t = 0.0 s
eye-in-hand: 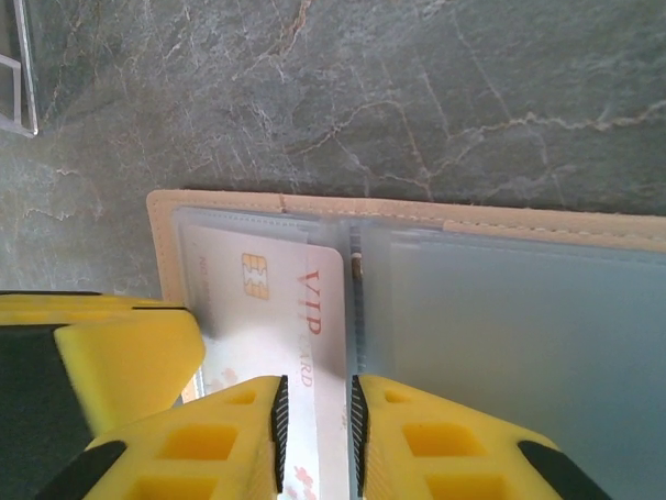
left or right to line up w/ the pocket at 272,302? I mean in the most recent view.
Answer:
left
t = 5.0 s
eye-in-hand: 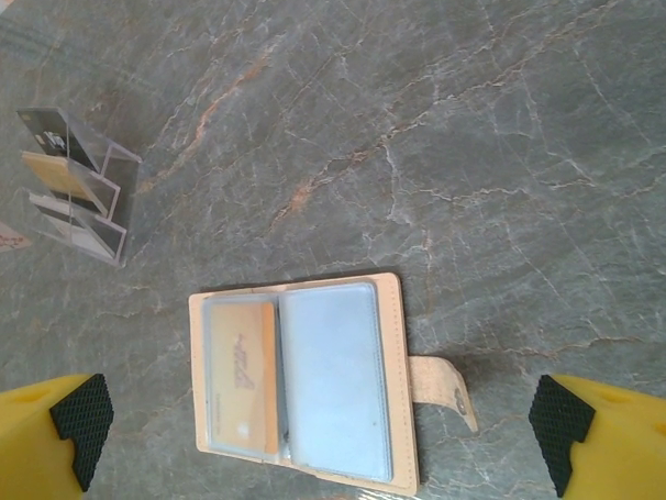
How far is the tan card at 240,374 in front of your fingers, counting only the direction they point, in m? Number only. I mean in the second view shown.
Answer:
0.129
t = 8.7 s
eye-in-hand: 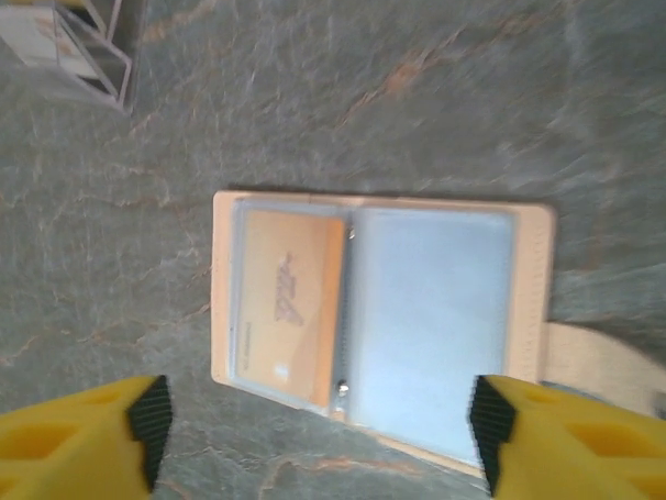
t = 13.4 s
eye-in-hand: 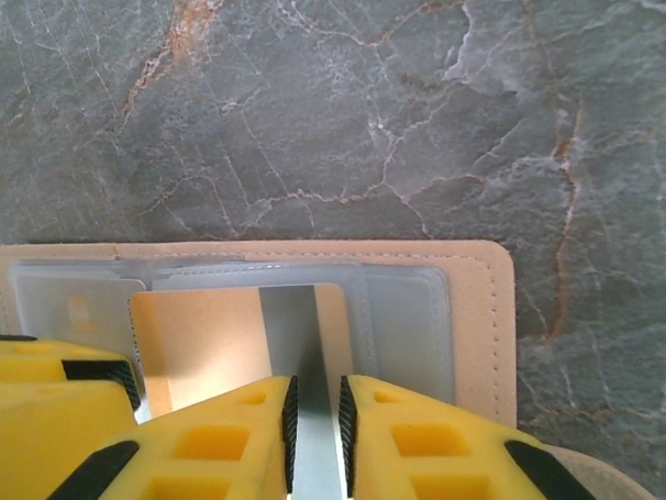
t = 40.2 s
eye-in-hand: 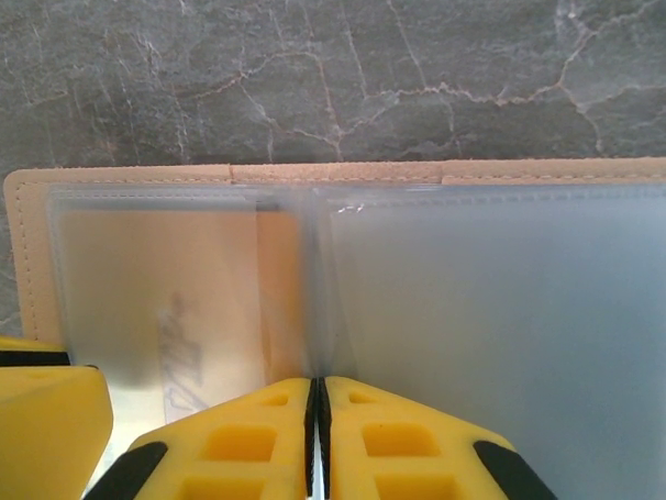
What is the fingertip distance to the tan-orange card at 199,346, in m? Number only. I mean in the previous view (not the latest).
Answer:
0.036
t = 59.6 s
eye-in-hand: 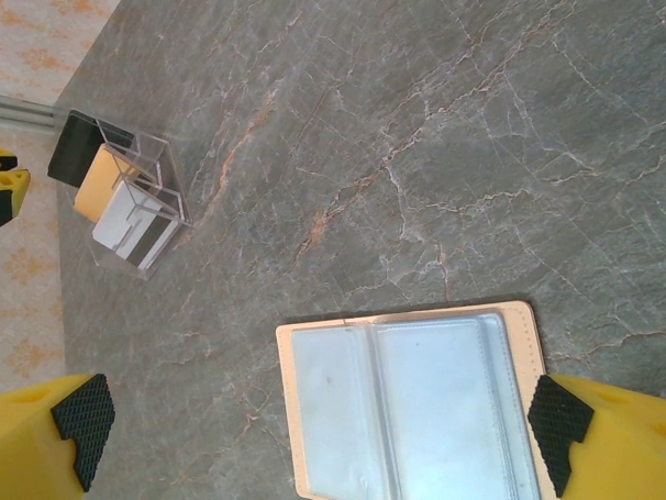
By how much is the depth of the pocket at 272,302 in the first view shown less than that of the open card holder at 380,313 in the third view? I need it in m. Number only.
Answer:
0.062
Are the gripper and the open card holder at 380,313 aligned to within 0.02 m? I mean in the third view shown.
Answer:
nope
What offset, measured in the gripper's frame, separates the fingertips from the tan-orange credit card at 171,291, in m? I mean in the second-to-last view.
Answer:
0.033 to the left; 0.019 up; 0.012 forward
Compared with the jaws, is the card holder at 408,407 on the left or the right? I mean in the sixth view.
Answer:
right
